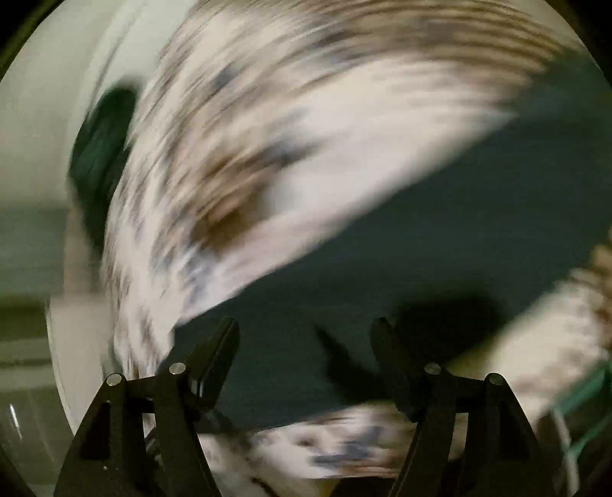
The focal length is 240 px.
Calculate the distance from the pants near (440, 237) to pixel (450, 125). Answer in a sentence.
A straight line from the pants near (440, 237) to pixel (450, 125) would be 7.7 cm long.
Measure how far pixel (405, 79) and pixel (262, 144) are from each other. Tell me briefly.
The 3D distance between pixel (405, 79) and pixel (262, 144) comes to 14.3 cm.
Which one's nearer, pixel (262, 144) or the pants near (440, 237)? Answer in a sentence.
Of pixel (262, 144) and the pants near (440, 237), nearest the camera position is the pants near (440, 237).
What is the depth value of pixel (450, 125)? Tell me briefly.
Pixel (450, 125) lies at roughly 11.4 cm from the camera.
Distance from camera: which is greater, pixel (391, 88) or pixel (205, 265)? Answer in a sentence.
In terms of distance to the camera, between pixel (391, 88) and pixel (205, 265) the larger belongs to pixel (205, 265).
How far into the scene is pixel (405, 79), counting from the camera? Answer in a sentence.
As far as I can tell, pixel (405, 79) is 12.5 cm from the camera.
